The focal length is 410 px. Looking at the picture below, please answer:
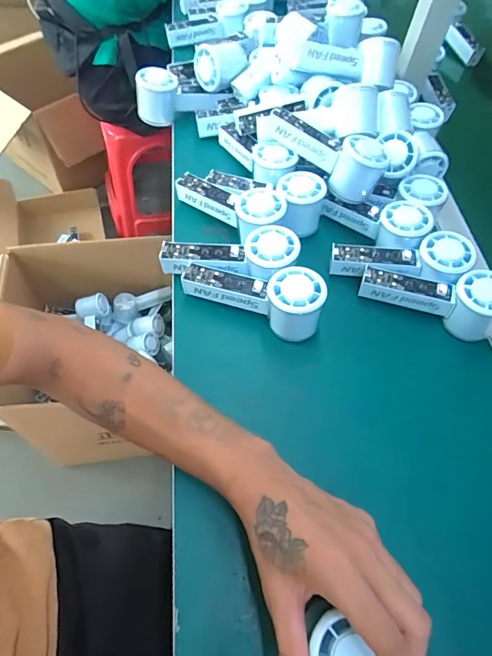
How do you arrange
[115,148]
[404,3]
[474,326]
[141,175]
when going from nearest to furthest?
1. [474,326]
2. [404,3]
3. [115,148]
4. [141,175]

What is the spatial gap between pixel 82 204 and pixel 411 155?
1.339 meters

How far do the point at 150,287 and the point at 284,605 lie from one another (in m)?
0.871

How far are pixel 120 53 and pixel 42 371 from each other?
35.19 inches

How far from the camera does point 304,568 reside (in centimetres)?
26.0

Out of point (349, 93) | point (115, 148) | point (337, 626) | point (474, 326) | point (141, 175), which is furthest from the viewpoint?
point (141, 175)

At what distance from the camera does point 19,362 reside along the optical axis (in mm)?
332

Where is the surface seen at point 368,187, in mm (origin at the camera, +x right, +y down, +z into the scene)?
(149, -171, 503)

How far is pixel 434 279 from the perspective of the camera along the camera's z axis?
445 mm

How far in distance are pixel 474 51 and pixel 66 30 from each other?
86.3cm

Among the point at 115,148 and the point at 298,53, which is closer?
the point at 298,53

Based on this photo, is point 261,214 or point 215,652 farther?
point 261,214

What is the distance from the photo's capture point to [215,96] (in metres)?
0.615

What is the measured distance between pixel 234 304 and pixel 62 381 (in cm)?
18.6

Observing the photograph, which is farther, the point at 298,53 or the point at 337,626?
the point at 298,53

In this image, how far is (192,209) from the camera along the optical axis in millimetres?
537

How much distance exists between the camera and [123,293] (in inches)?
39.95

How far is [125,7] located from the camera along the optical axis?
89.6cm

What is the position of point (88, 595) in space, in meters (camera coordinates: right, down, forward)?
(-0.177, 0.300, 0.462)

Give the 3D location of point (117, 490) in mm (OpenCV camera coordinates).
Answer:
(-314, 397, 1007)

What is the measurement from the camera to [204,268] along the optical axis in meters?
0.446

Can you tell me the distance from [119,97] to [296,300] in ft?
2.902

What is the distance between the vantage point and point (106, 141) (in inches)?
47.25
